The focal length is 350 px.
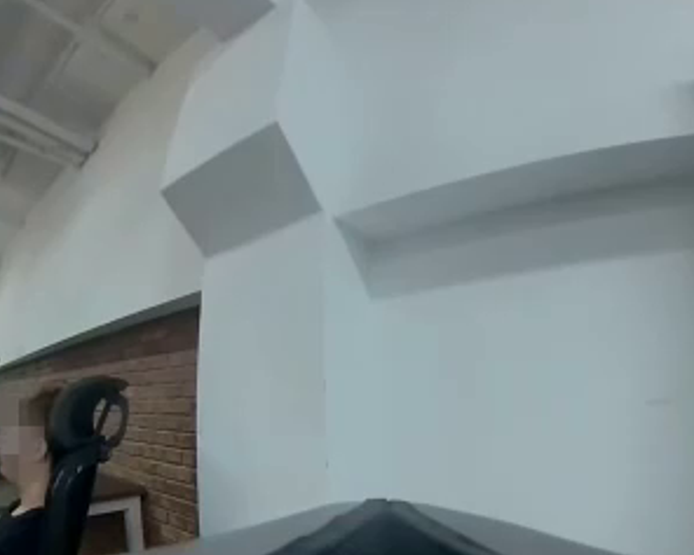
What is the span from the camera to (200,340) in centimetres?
86.4

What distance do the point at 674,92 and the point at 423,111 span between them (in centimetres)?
49.8

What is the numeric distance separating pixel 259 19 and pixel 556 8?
0.78 m

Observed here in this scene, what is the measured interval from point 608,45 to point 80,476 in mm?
1373

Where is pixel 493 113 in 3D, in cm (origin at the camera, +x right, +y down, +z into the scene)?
(27.8, -33.1, 63.8)

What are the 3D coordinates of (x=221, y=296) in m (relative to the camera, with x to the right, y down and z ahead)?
(-0.308, 0.042, 0.860)

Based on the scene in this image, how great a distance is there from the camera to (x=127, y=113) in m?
2.03

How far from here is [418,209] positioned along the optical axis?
733 mm

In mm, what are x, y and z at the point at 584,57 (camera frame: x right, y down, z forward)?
(456, -462, 568)

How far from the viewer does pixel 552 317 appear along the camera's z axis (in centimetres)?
61.3

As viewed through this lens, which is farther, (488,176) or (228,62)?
(228,62)

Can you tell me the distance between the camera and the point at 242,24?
3.123ft

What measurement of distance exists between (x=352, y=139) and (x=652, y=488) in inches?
37.47

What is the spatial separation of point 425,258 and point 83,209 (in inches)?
85.27

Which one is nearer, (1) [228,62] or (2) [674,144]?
(2) [674,144]

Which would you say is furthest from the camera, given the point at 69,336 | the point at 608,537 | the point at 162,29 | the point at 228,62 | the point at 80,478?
the point at 162,29

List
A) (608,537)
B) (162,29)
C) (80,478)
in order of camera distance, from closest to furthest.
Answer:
1. (608,537)
2. (80,478)
3. (162,29)

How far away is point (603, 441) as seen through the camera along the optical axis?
494mm

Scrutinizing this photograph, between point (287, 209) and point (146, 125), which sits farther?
point (146, 125)

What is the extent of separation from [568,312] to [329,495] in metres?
0.57

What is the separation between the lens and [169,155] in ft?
2.97

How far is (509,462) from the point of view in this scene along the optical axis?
0.57 metres

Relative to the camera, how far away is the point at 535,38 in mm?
640
